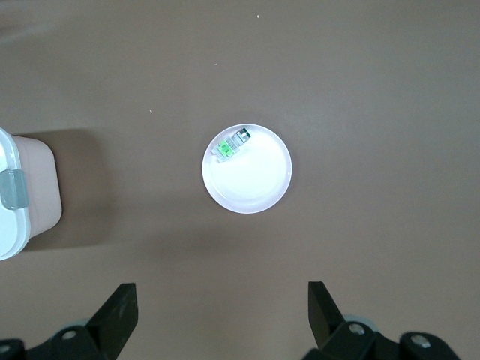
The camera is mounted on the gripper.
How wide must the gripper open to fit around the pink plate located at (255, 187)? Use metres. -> 0.186 m
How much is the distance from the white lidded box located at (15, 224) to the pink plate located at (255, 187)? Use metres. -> 0.433 m
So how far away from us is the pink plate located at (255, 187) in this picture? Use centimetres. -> 61.4 cm
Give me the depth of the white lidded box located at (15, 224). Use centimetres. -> 48.2 cm
